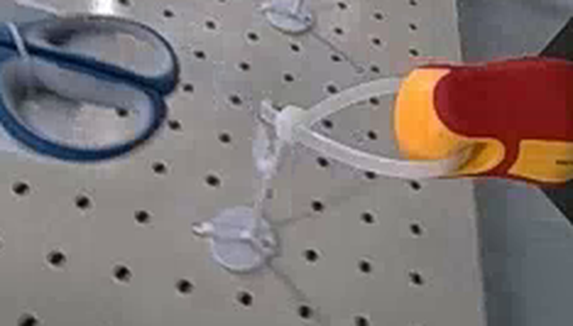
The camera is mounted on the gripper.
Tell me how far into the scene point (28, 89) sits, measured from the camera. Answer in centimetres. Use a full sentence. Along the camera's viewing axis, point (28, 89) is 19.3 centimetres out.
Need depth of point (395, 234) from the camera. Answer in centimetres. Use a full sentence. Judging by eye, point (395, 234) is 29.3 centimetres from the camera.
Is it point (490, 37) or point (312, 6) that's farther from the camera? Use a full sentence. Of point (490, 37) and point (312, 6), the one with the larger depth is point (490, 37).
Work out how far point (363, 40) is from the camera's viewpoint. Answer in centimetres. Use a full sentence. Looking through the camera, point (363, 40) is about 37.4 centimetres away.
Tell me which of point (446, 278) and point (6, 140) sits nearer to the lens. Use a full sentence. Comparing how far point (446, 278) and point (6, 140) are from the camera, the nearer is point (6, 140).
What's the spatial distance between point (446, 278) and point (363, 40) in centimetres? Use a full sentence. Point (446, 278) and point (363, 40) sit about 17.6 centimetres from each other.
